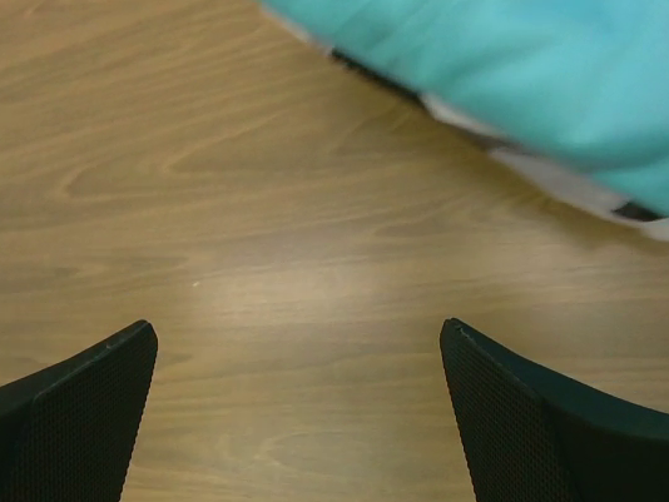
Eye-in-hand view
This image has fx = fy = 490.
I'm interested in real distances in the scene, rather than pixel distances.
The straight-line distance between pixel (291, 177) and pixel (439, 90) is sixteen centimetres.
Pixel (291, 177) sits thirty-four centimetres from the camera.
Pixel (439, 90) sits twenty centimetres from the camera.
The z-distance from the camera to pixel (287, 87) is thirty-five centimetres.
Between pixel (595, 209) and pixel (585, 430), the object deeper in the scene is pixel (595, 209).
